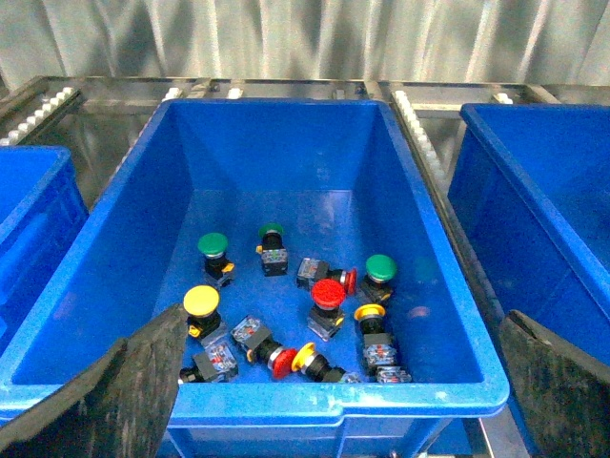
> In gripper-forward terms, how far away is the yellow button at [202, 300] from the tips in centimetres?
around 25.5 cm
> Along the gripper's pointing direction, would the red button at [327, 291] lie beyond a 40 cm advance? (yes/no)
no
> does the gripper need to shift left to line up with the yellow button at [202, 300]
(yes/no)
yes
